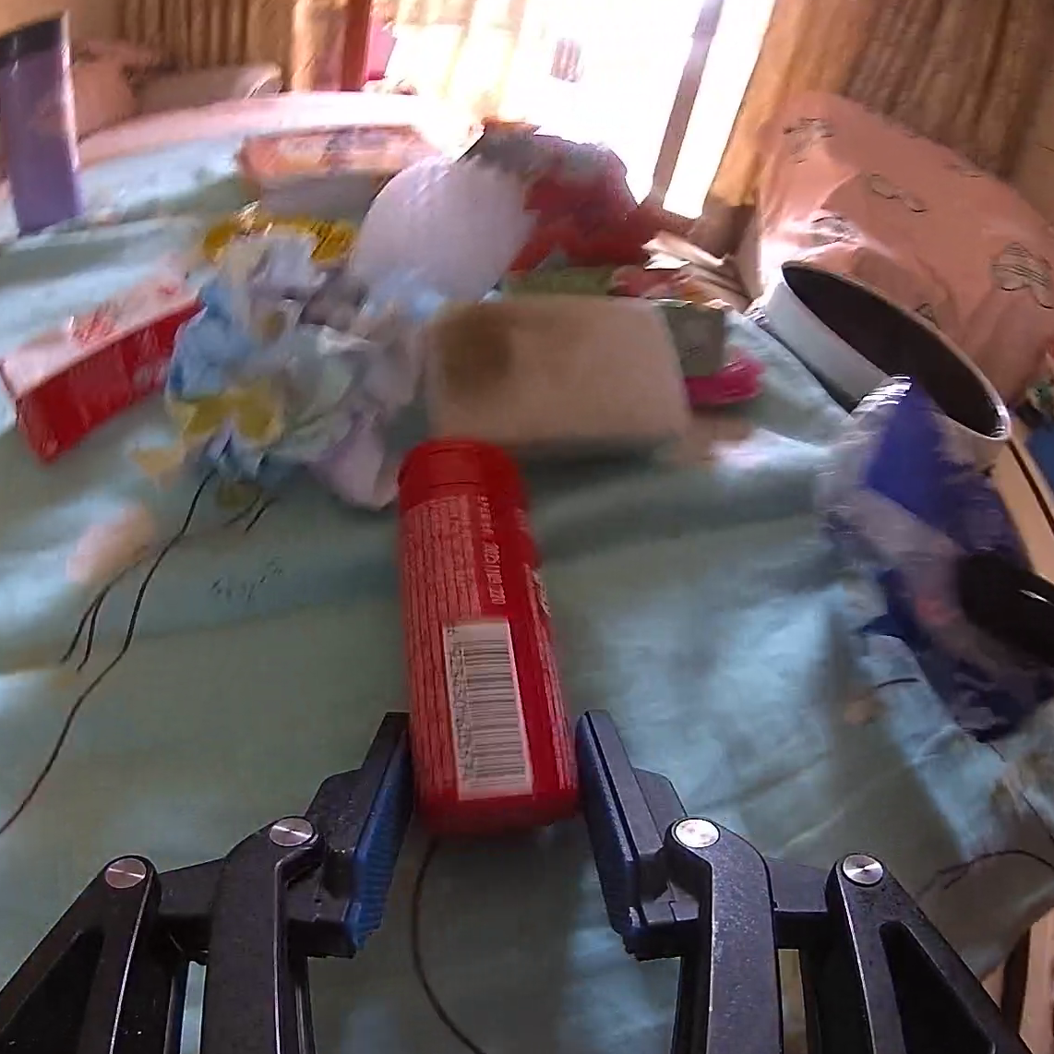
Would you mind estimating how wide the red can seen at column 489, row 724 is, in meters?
0.030 meters
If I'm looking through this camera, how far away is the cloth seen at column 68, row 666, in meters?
0.119 meters
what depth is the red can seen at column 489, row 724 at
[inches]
4.0 inches
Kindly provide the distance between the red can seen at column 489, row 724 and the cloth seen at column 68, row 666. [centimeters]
11.2 centimeters
